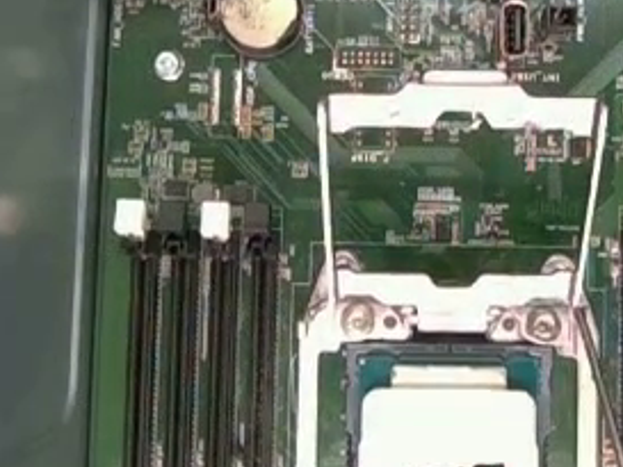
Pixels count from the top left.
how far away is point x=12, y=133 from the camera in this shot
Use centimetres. 19.6
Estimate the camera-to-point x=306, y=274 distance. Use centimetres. 23.6
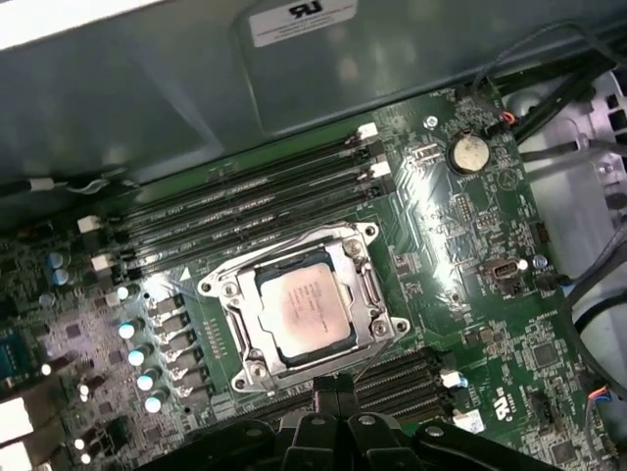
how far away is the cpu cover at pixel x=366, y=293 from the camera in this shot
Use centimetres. 20.9
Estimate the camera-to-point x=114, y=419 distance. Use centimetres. 20.8
